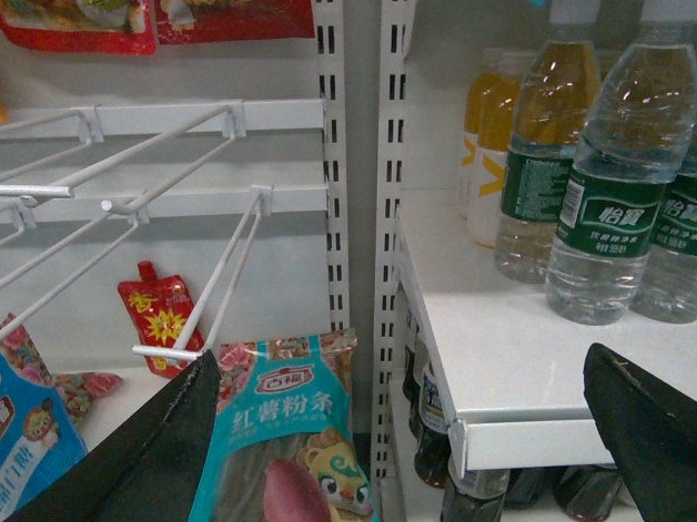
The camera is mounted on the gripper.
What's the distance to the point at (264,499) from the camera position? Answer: 42.3 centimeters.
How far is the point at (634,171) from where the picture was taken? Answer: 28.1 centimeters.
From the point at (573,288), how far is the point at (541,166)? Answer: 9.8 centimeters.
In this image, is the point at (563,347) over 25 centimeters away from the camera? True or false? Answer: True.
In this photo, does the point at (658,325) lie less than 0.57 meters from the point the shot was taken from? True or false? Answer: True.
